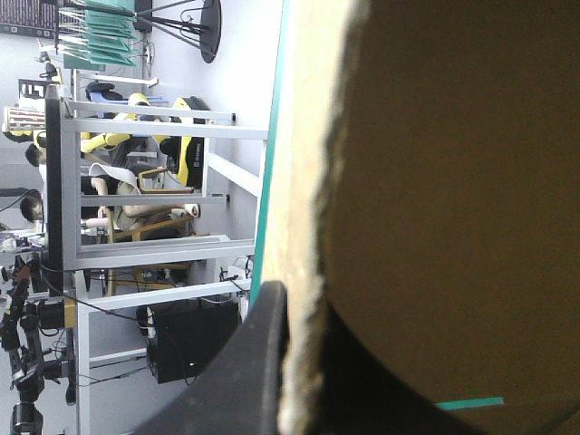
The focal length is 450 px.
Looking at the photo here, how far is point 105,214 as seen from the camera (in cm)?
346.2

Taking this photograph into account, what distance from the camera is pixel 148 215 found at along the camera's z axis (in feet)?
11.909

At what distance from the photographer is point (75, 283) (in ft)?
6.524

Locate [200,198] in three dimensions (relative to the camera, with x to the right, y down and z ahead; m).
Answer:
(-0.632, 0.027, 3.302)

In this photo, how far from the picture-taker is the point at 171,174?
3.612 m

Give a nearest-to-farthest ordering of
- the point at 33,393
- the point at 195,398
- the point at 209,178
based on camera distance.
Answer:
the point at 195,398, the point at 33,393, the point at 209,178

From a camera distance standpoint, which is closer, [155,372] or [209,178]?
[155,372]

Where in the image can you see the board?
(453, 181)

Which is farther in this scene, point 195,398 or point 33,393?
point 33,393

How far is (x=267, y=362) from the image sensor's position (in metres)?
0.079

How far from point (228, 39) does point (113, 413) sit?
2.428 m

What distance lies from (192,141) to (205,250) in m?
1.329

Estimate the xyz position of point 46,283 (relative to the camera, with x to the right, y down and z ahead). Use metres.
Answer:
(-0.985, 0.362, 1.860)

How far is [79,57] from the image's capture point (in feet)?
11.769

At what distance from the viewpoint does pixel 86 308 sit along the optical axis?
6.343 feet

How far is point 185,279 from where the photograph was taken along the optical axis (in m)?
3.719

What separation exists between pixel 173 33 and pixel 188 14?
0.746ft

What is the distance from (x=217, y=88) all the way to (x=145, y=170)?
3.310ft
